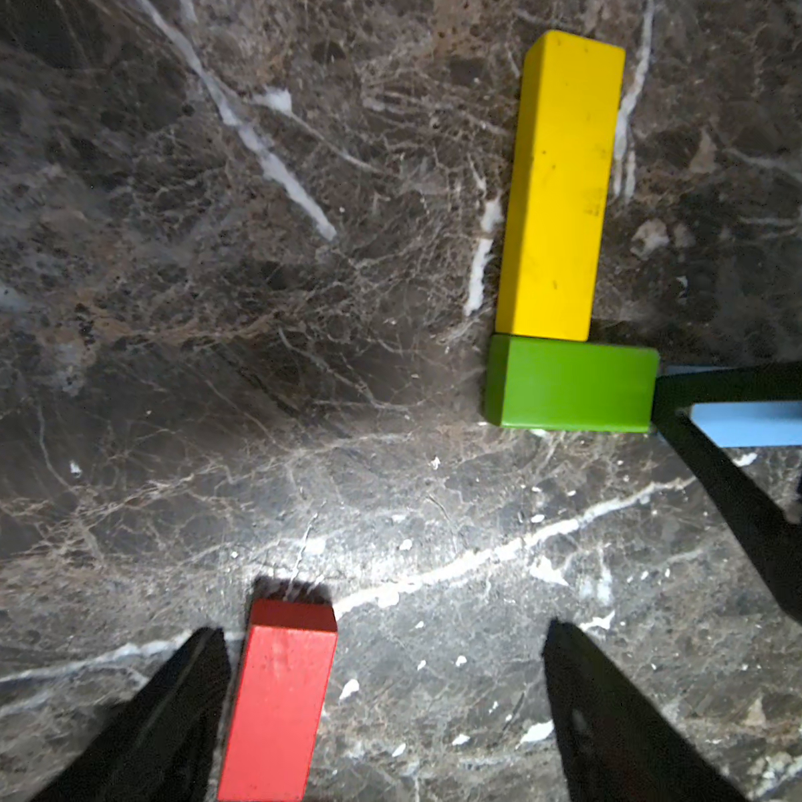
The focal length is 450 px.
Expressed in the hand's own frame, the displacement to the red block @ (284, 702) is 32mm left, 69mm down and 29mm forward.
